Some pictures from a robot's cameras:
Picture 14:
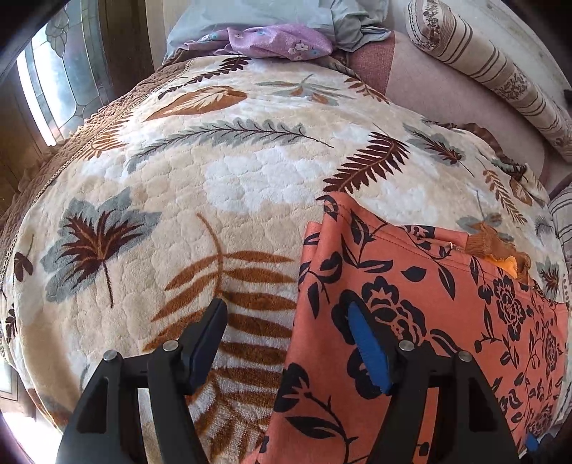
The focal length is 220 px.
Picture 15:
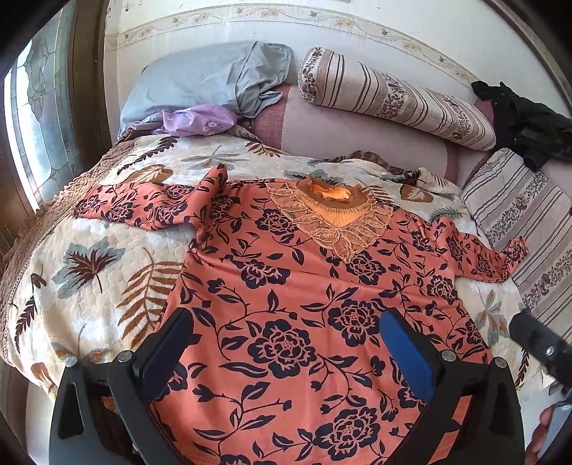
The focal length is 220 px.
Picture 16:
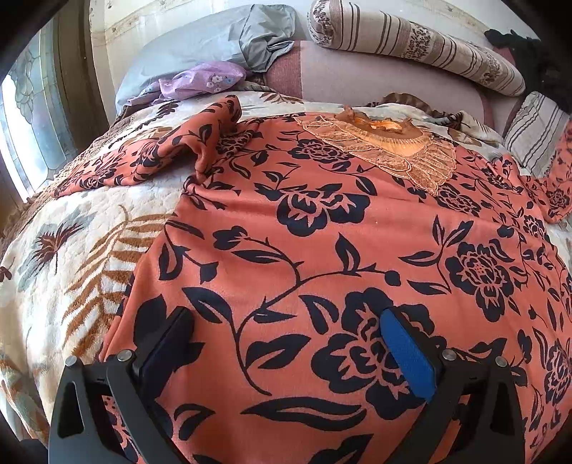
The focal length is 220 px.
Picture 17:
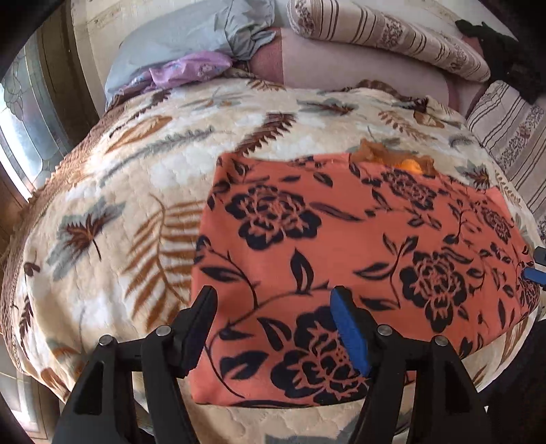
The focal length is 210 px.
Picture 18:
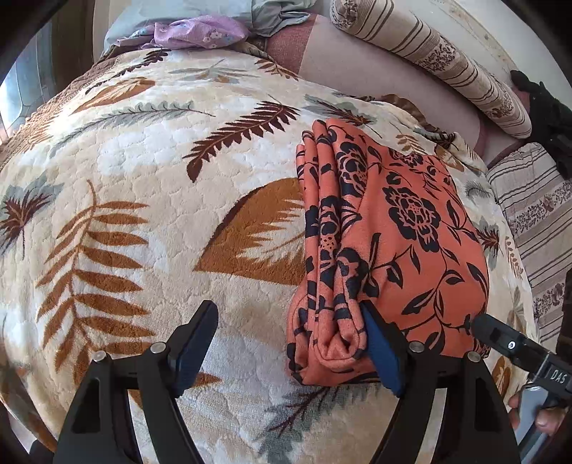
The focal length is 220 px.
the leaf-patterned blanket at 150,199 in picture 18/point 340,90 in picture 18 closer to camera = The leaf-patterned blanket at 150,199 in picture 18.
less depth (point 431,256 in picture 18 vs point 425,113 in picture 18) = Point 431,256 in picture 18.
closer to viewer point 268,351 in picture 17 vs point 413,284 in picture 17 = Point 268,351 in picture 17.
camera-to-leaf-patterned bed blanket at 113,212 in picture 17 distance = 21.2 centimetres.
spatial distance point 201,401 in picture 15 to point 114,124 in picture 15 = 127.5 centimetres.
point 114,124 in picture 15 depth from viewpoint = 75.7 centimetres.
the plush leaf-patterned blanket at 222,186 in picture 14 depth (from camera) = 18.9 centimetres.
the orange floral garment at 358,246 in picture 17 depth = 15.9 centimetres.
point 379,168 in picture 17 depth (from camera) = 22.9 centimetres.
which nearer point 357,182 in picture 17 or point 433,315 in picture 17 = Point 433,315 in picture 17.
